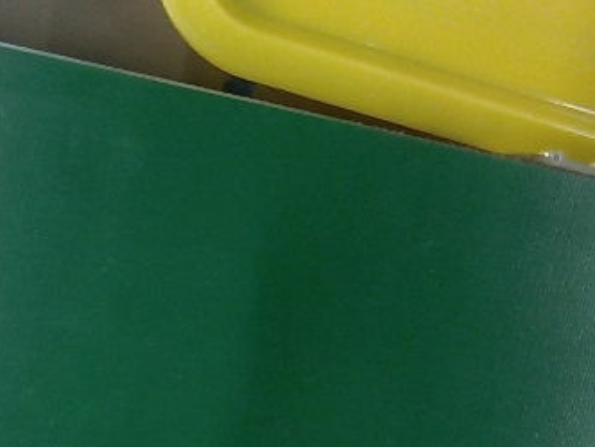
What depth would a depth sensor at the camera report for pixel (153,333)? Reply in plain English.
Answer: The scene depth at pixel (153,333) is 0.217 m.
What depth would a depth sensor at the camera report for pixel (490,390)? Reply in plain English.
Answer: The scene depth at pixel (490,390) is 0.234 m.
What depth would a depth sensor at the camera report for pixel (0,426)? Reply in plain English.
Answer: The scene depth at pixel (0,426) is 0.212 m.
What depth would a depth sensor at the camera report for pixel (95,17)? Reply in plain English.
Answer: The scene depth at pixel (95,17) is 0.274 m.
What depth would a depth sensor at the camera report for pixel (583,131)? Reply in plain English.
Answer: The scene depth at pixel (583,131) is 0.277 m.
What depth would a depth sensor at the camera report for pixel (371,271)? Reply in plain English.
Answer: The scene depth at pixel (371,271) is 0.225 m.
How far apart are pixel (0,426) and pixel (92,431) in real space, point to point? Reply in plain English.
Answer: Pixel (0,426) and pixel (92,431) are 0.024 m apart.
What's the range from the camera to pixel (92,431)? Reply in plain English.
Answer: From the lens, pixel (92,431) is about 0.216 m away.
